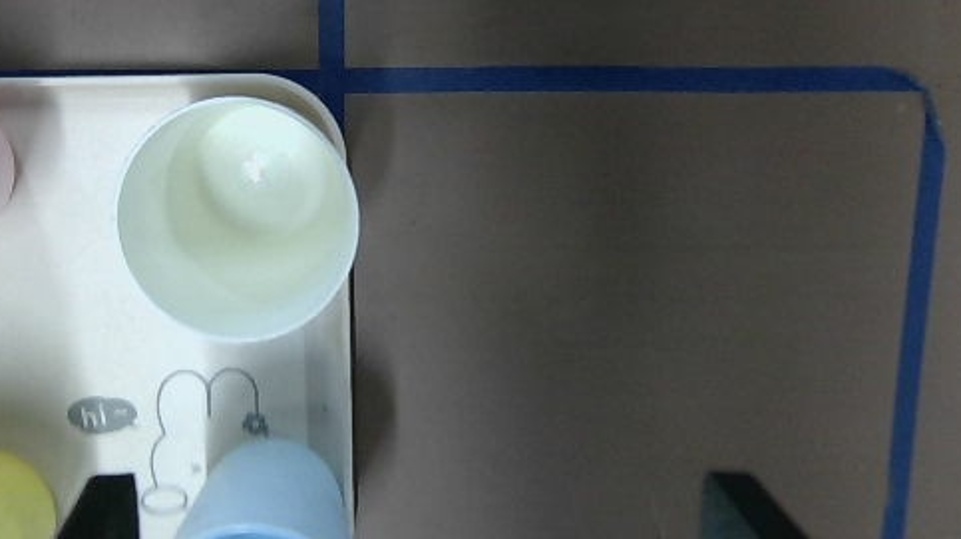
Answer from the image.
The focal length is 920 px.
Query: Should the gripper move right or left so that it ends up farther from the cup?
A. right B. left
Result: A
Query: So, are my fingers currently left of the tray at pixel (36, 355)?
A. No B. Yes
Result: A
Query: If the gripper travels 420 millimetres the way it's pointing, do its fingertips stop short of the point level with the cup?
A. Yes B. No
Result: B
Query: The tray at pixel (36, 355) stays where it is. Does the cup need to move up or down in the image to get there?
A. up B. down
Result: B
